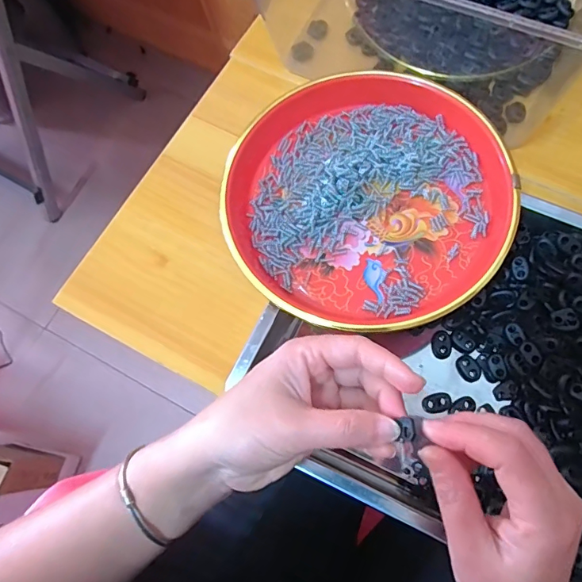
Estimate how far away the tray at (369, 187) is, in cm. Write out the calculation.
Opposite edges: (219, 204), (520, 204)
Real size ≈ 24.1 cm
Size in the image = 520 - 219 = 301 px
Focal length ≈ 450 px
Depth = focal length × real size / size in the image = 450 × 24.1 / 301 = 36.0 cm
